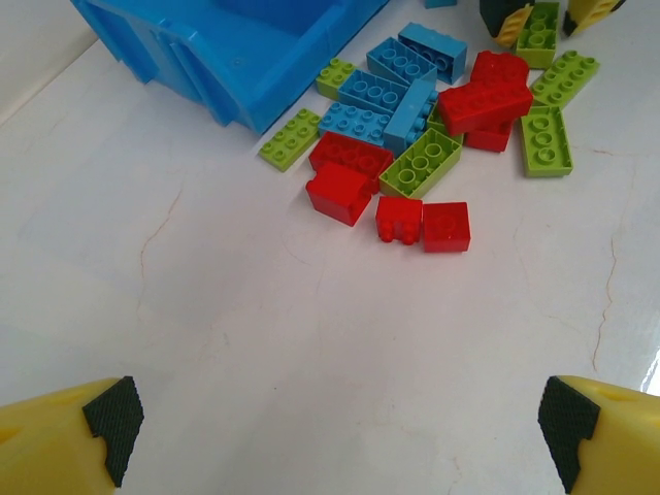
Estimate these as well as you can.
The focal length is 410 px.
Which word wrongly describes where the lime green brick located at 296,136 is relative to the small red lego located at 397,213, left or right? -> right
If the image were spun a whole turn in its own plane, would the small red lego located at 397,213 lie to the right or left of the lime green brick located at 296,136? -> right
